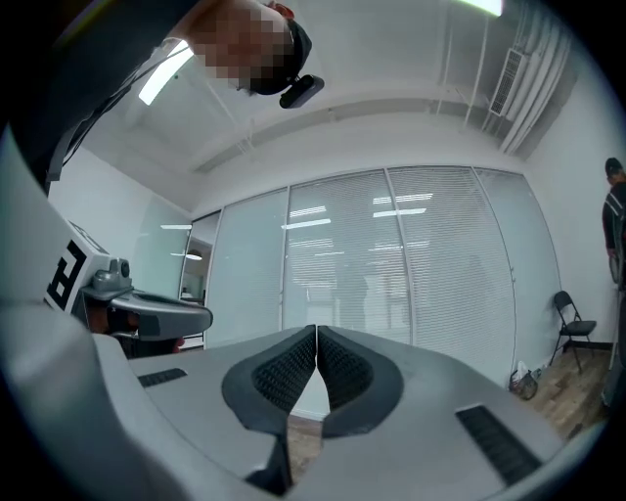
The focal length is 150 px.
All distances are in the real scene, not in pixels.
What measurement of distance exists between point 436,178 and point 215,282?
240.9 cm

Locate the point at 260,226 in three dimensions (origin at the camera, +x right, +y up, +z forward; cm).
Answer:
(-52.8, 24.1, 138.6)

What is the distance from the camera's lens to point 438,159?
1.068 m

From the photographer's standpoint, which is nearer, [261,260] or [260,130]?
[261,260]

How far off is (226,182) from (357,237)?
1883 millimetres

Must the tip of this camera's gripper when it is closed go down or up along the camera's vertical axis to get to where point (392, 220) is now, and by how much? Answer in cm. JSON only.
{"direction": "up", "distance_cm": 29.5}

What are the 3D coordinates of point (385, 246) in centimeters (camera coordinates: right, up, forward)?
(53.5, 3.8, 104.9)

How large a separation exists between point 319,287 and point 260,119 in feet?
6.751

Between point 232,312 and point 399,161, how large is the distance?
214.4 centimetres

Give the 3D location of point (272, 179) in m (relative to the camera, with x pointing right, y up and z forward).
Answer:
(-0.469, 0.795, 1.512)

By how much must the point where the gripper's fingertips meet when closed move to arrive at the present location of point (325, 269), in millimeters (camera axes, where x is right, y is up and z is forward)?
(88, -88, 1016)

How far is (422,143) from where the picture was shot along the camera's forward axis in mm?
1157

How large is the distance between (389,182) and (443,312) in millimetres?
1132

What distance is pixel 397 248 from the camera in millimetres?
1022

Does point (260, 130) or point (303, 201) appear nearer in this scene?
point (303, 201)

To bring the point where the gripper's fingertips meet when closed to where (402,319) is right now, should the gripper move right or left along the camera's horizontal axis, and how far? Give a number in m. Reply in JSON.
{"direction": "right", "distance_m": 0.620}

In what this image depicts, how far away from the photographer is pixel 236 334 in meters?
1.170

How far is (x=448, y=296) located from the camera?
2.713ft

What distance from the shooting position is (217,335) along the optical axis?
122.2 centimetres

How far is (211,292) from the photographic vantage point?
4.481 feet

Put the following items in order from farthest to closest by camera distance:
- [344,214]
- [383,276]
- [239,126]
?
[239,126] → [344,214] → [383,276]

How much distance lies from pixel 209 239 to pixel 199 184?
1.220 metres

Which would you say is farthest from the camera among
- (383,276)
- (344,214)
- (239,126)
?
(239,126)

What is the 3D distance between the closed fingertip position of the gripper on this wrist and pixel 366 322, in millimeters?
1026

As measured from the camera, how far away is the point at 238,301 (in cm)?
124.8

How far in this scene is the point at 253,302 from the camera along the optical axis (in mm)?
1202

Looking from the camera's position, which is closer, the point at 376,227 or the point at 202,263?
the point at 376,227
